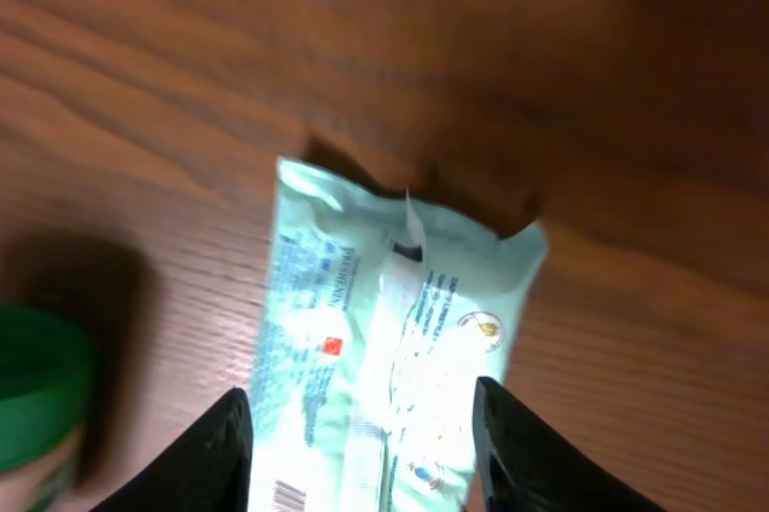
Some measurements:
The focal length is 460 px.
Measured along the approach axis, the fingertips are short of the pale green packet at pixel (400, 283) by 2 in.
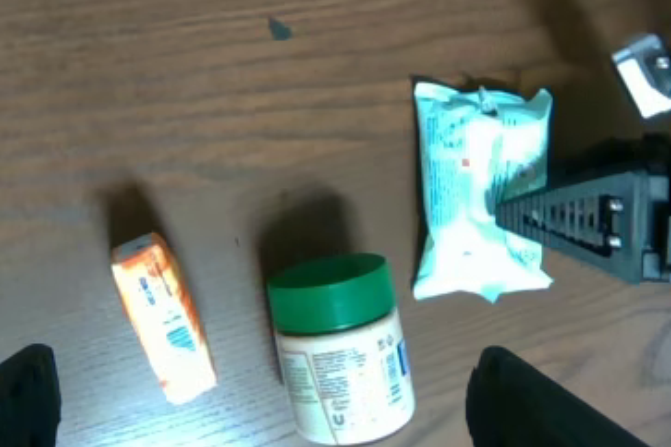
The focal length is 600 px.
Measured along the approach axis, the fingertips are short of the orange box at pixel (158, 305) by 6 in.
